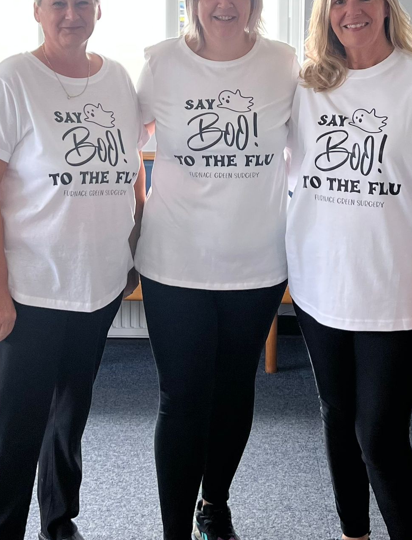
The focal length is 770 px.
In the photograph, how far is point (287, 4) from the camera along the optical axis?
4016 millimetres

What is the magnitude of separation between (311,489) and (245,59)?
4.56 feet

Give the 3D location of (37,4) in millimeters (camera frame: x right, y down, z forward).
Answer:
(-366, -576, 1689)

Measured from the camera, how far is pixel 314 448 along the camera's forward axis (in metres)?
2.74

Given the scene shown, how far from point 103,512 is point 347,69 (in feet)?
4.79

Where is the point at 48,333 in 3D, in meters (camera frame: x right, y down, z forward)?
(-0.35, 0.14, 1.70)

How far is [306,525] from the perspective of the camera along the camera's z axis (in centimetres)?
224

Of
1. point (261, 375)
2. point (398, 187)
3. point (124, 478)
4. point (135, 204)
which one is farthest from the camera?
point (261, 375)

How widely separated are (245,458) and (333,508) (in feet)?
1.40

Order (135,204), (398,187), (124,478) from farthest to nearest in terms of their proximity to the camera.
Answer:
(124,478) > (135,204) > (398,187)

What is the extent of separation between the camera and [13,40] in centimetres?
414

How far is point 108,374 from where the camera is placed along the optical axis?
347 cm

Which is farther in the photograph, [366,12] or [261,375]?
[261,375]

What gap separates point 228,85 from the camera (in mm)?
1694

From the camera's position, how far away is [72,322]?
1774 mm

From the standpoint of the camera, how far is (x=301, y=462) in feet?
8.64

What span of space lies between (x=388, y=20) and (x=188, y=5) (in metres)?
0.45

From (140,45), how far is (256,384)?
1959mm

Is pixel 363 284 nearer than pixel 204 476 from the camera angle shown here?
Yes

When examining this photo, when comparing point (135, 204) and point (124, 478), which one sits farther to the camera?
point (124, 478)

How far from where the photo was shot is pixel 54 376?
1.74 meters

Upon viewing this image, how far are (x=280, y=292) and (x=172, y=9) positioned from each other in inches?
107

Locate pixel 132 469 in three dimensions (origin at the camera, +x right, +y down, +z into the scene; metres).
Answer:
(-0.24, 0.67, 2.59)
